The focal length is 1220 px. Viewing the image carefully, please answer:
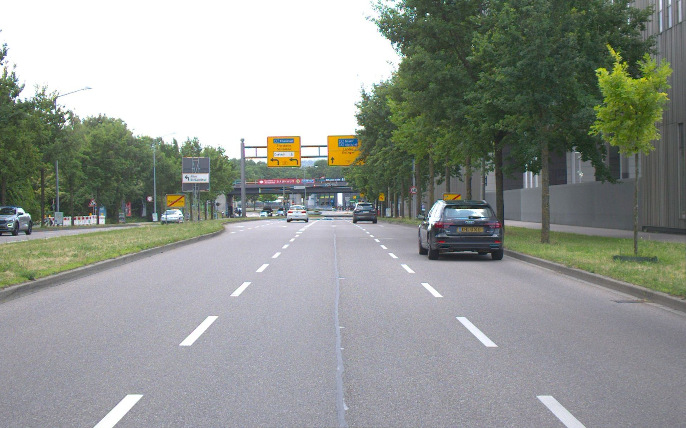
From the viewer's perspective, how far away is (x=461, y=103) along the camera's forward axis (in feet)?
137

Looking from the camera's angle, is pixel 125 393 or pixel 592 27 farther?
pixel 592 27

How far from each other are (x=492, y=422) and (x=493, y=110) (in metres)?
33.5

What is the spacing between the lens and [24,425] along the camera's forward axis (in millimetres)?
7878

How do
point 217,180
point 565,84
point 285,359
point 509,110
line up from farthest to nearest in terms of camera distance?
point 217,180 > point 509,110 > point 565,84 > point 285,359

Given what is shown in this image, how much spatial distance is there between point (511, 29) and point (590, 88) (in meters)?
3.21

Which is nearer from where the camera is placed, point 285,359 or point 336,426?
point 336,426

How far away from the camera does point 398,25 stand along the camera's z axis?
43.1 meters

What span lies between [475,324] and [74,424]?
23.5 feet

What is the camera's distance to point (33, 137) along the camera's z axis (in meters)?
73.5

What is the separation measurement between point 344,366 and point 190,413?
256 centimetres

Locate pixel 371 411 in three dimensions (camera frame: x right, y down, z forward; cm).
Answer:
(22, 140, 855)

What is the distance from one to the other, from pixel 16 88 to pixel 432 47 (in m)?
32.1

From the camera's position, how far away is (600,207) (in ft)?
200

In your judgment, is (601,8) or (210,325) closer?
(210,325)

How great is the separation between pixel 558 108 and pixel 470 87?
7908 millimetres

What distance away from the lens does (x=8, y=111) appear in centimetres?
6669

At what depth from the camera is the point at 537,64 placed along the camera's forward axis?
33716mm

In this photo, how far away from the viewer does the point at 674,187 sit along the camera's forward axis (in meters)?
47.1

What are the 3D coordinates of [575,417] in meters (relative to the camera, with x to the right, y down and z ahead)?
(1.58, 1.40, 8.28)

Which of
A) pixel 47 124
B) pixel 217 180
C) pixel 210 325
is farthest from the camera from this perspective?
pixel 47 124

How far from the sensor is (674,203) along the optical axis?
4718cm

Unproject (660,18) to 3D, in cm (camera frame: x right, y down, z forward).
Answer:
(1280, -761, 4897)
